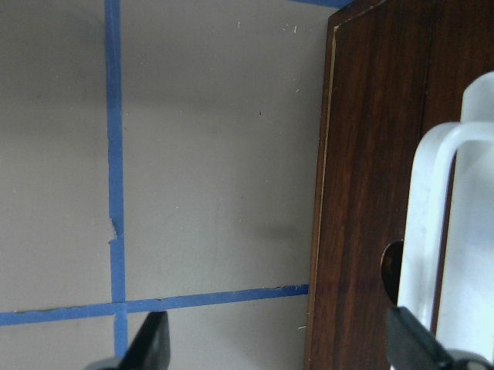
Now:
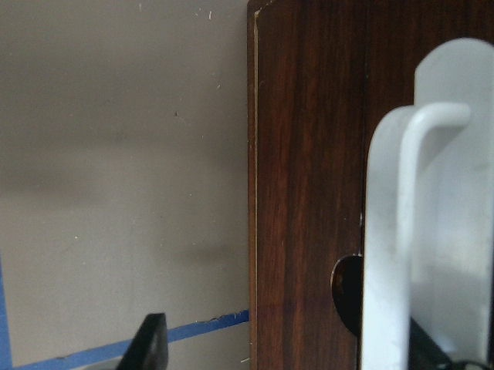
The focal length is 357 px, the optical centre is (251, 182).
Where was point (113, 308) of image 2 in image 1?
[200, 267]
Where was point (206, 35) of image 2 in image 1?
[290, 46]
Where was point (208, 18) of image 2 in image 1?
[293, 31]
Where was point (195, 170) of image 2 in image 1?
[272, 161]
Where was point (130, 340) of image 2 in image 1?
[210, 294]
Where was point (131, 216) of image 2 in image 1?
[219, 195]
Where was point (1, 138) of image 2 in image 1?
[131, 127]
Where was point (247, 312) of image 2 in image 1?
[307, 286]
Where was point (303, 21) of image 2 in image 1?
[375, 39]
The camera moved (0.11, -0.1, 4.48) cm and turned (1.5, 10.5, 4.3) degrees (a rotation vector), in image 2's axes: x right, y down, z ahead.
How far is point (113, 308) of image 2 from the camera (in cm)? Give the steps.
In image 1: (200, 267)
Lens distortion: small
Without the rotation = (200, 267) rotated by (-1.5, -10.5, -4.3) degrees = (137, 287)
Parallax in x = 137 − 113 = 24 px
Pixels from centre = 137 − 251 = -114 px
Depth = (focal length × move right − pixels from centre × move ahead) ÷ parallax = (357 × 0.11 − (-114) × 4.48) ÷ 24 = (39.27 − (-510.72)) ÷ 24 = 549.99 ÷ 24 = 22.9 cm
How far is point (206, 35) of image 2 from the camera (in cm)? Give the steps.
In image 1: (290, 46)
Lens distortion: small
Without the rotation = (290, 46) rotated by (-1.5, -10.5, -4.3) degrees = (215, 57)
Parallax in y = 57 − 35 = 22 px
Pixels from centre = 57 − 182 = -125 px
Depth = (focal length × move down − pixels from centre × move ahead) ÷ parallax = (357 × (-0.1) − (-125) × 4.48) ÷ 22 = (-35.7 − (-560)) ÷ 22 = 524.3 ÷ 22 = 23.8 cm
